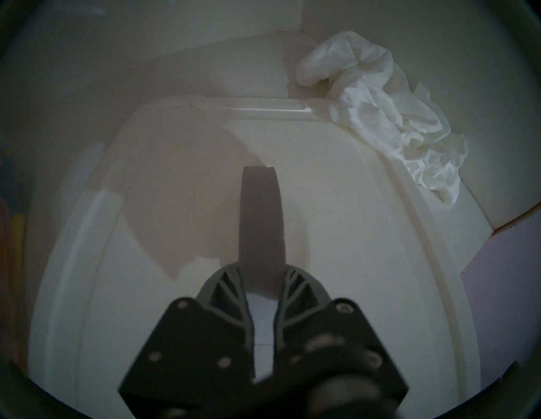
**How much distance separates the camera from the spot at pixel <289, 268>?**
It's about 116 mm away.

**whether the spot at pixel <138, 301> is farther from the viewer than the white lid near <337, 204>
(yes/no)**
No

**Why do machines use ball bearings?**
Ball bearings reduce friction between moving parts so they turn smoothly.

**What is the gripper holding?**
Nothing clearly visible

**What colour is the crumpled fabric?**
White

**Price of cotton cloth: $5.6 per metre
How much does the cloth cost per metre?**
$5.6 per metre

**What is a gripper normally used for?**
Grasping and moving objects

